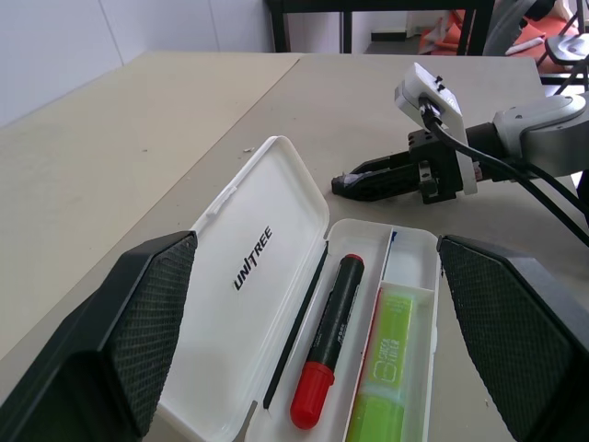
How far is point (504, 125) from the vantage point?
0.917ft

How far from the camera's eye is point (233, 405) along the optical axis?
0.637 ft

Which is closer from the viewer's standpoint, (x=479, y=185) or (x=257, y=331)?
(x=257, y=331)

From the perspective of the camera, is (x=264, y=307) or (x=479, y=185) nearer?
(x=264, y=307)

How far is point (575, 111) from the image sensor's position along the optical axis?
0.26 meters

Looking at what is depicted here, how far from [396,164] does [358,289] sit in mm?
127

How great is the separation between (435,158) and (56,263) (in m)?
0.34

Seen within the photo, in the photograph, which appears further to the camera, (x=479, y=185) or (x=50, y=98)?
(x=50, y=98)

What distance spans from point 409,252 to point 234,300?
6.17 inches

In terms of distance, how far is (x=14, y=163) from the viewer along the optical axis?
0.49m

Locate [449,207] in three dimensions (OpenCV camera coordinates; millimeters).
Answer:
(143, -13, 334)

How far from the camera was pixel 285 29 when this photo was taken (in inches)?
45.42

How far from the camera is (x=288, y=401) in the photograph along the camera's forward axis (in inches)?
8.46

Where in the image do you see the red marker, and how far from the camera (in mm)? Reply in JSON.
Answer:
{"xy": [326, 344], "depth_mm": 221}

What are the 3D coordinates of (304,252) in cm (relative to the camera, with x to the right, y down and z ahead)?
(0.8, 2.3, 27.8)

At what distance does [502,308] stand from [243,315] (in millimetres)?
165

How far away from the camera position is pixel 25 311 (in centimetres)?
28.3

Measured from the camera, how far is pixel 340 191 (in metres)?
0.35
